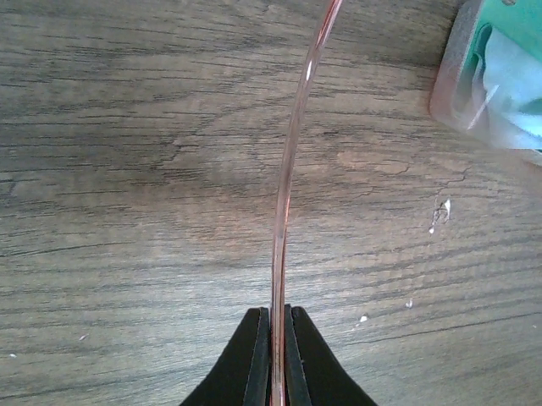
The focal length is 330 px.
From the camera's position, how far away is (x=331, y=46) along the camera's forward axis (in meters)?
0.158

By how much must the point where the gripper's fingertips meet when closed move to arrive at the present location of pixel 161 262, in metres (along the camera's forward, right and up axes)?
(0.052, -0.051, 0.009)

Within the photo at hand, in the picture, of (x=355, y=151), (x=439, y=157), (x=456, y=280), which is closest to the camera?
(x=355, y=151)

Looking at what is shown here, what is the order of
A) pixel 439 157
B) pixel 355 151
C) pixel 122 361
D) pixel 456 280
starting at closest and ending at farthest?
1. pixel 122 361
2. pixel 355 151
3. pixel 439 157
4. pixel 456 280

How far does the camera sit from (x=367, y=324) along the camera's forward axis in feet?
0.643

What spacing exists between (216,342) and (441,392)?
0.173m

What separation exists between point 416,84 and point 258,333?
0.534ft

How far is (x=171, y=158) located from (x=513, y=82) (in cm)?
19.8

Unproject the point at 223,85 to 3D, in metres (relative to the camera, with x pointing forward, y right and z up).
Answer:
(0.144, -0.022, 0.053)

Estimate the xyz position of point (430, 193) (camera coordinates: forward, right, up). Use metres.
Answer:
(0.196, 0.093, 0.008)

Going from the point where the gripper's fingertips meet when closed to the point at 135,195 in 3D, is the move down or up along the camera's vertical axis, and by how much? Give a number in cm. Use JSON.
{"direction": "up", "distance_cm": 3.9}

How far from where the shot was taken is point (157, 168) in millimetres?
140

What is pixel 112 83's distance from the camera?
5.07 inches

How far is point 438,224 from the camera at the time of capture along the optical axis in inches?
7.96

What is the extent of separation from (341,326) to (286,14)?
0.164 m

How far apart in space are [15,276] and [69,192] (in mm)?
39

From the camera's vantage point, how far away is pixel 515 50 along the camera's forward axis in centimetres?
18.8

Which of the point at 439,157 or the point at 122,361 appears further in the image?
the point at 439,157

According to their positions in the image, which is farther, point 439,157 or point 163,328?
point 439,157

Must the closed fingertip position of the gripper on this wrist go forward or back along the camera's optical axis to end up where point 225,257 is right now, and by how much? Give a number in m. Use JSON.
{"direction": "forward", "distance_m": 0.062}

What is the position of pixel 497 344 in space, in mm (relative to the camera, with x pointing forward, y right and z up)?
(244, 166, -103)

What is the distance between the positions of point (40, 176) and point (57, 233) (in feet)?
0.076

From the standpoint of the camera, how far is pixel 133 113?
133 mm

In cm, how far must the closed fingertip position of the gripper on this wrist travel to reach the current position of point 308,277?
8.3

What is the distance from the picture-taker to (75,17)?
4.77 inches

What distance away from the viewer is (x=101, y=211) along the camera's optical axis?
5.32 inches

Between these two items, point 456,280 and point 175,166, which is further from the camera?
point 456,280
